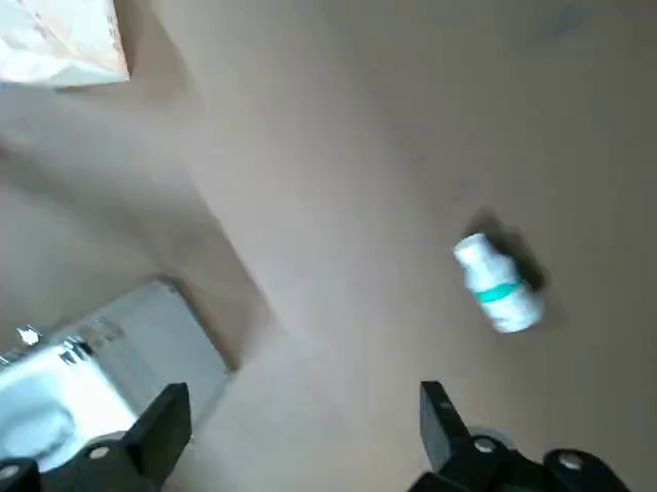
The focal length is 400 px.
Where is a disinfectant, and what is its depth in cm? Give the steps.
Pixel: (507, 299)
Edges: (465, 237), (528, 327)
Apparent span = sqrt((528 - 465)**2 + (327 - 237)**2) = 110 px
Actual span ~ 10.7 cm
Depth = focal length * actual span / apparent span = 400 * 10.7 / 110 = 38.9 cm
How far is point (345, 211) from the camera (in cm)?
42.5
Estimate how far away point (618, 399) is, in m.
0.438
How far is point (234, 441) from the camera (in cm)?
55.0
